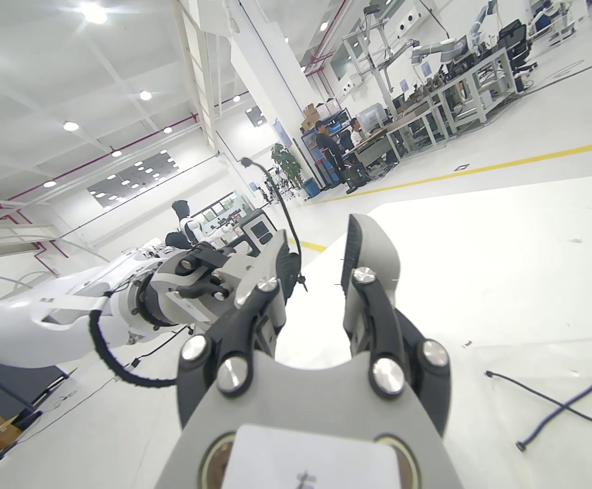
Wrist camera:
Measure the spot at pixel [111, 248] to the spot at pixel [183, 196], straight line. Measure in meters. Round it.
Answer:
2.2 metres
How far off is the spot at pixel [330, 69] from whoever took this picture, in meters? Round it.
Answer:
6.2 metres
Can you see whether the spot at pixel [472, 449] or the spot at pixel [183, 196] is farther from the camera?
Answer:
the spot at pixel [183, 196]
What is the true 3D distance from the spot at pixel [330, 69] to the spot at pixel [185, 14], in meters? Round it.
Answer:
3.8 metres
